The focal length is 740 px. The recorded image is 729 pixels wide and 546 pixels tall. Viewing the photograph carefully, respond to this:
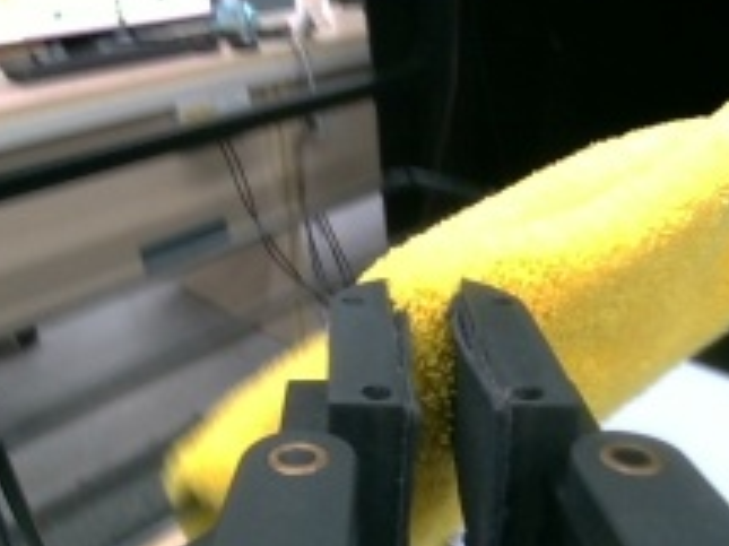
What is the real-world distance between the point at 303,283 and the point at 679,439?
4.336 ft

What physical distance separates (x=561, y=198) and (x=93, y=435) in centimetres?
163.7

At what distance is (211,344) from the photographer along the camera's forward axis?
1917 millimetres

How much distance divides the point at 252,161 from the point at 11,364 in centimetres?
86.5

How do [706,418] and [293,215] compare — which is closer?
[706,418]

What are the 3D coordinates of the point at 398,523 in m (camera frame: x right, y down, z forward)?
(0.004, 0.027, 0.079)

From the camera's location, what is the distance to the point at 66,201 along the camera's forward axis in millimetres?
1357

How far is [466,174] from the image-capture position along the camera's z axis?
155.7 centimetres

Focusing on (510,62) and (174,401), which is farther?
(174,401)

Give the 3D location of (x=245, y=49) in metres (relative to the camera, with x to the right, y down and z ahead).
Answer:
(-0.256, -0.480, 1.594)

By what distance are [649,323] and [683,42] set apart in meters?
1.289

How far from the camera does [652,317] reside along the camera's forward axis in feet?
0.468

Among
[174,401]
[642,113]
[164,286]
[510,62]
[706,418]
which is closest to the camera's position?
[706,418]

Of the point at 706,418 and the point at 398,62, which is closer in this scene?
the point at 706,418

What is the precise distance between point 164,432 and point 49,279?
0.429m

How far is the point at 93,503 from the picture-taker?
140.0 cm

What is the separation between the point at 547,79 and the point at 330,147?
517 millimetres

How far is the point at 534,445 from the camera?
0.073 m

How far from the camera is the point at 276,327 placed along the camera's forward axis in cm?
193.5

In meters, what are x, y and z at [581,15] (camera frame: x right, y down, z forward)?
(0.400, -0.476, 1.387)

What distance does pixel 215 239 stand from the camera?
63.29 inches

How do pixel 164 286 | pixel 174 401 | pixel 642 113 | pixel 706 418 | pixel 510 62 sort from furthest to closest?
pixel 164 286
pixel 174 401
pixel 510 62
pixel 642 113
pixel 706 418

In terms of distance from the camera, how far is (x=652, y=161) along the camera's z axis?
5.86 inches
